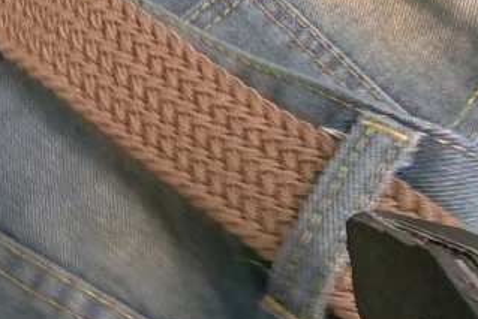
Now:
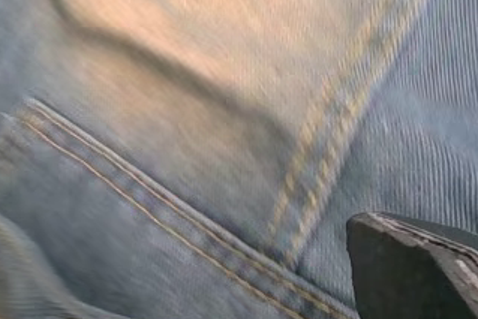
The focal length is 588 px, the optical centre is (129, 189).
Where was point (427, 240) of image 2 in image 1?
on the gripper
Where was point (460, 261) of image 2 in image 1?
on the gripper
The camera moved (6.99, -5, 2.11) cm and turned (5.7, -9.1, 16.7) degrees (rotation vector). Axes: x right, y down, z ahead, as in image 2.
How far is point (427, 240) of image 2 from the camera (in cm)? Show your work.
Same point in image 1: it moves with the camera, so can't triangulate
Depth by eye ≈ 7.9 cm
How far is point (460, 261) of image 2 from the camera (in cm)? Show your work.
Same point in image 1: it moves with the camera, so can't triangulate
Depth by eye ≈ 7.2 cm
